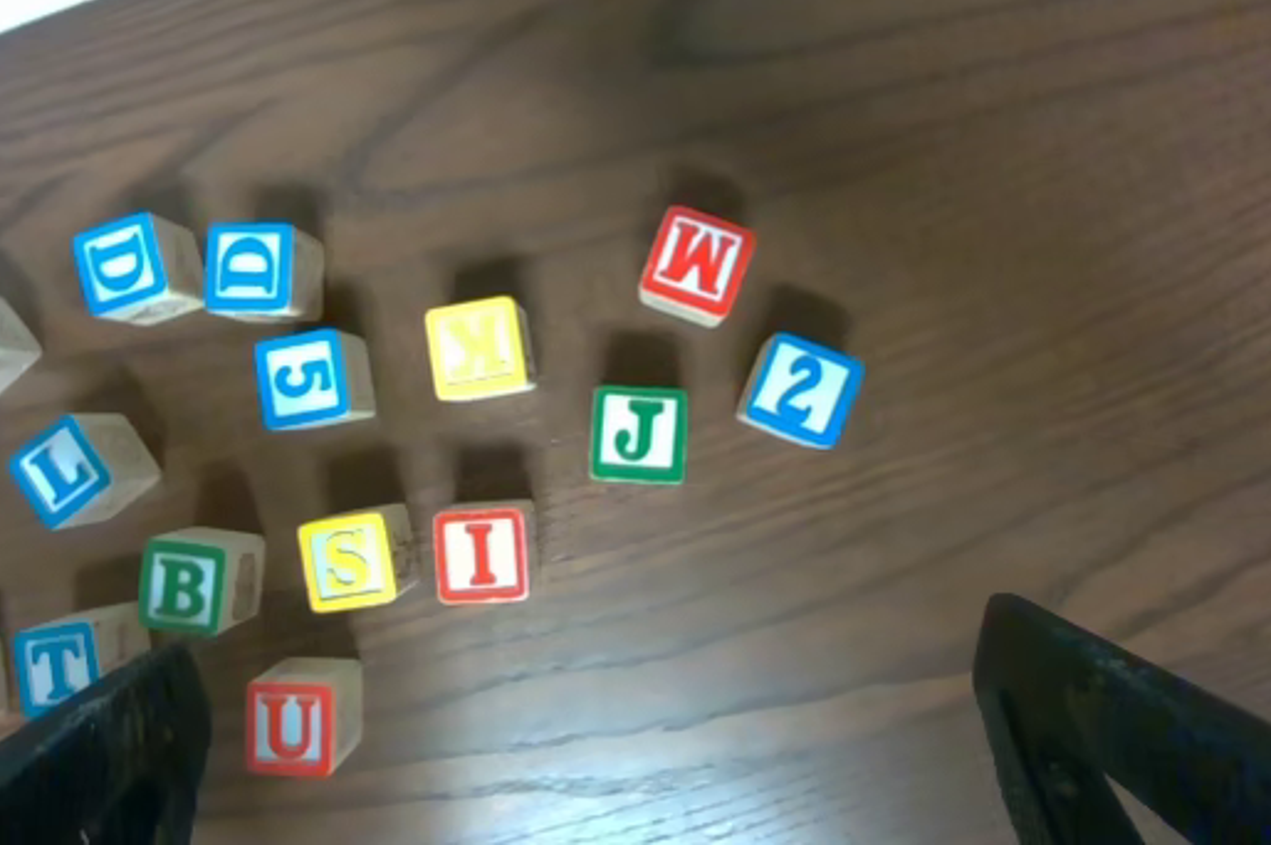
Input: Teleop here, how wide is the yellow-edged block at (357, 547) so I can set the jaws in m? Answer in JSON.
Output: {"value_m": 0.035}
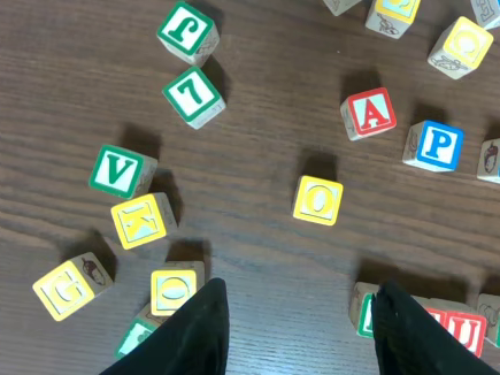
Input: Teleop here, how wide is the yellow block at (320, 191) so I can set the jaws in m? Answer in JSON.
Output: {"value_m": 0.030}
